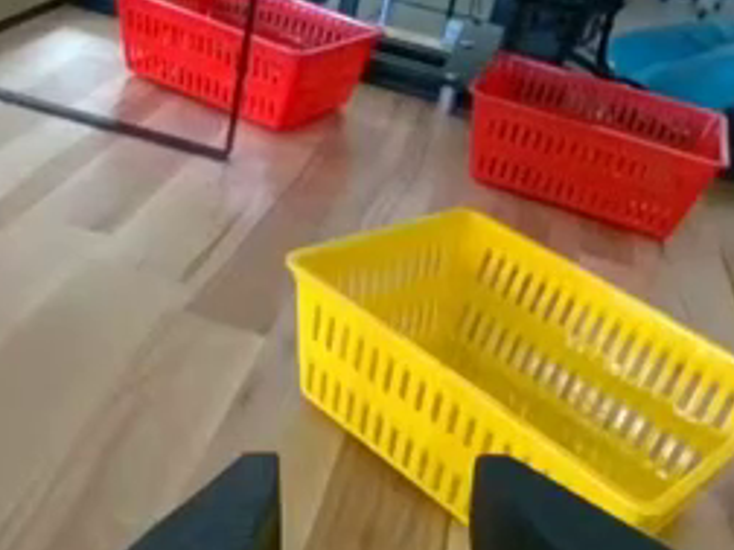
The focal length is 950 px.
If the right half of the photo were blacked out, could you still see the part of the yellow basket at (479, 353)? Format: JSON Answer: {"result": "no"}
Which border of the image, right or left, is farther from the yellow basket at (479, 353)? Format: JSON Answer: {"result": "left"}
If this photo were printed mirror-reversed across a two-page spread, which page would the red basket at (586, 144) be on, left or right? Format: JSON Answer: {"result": "left"}
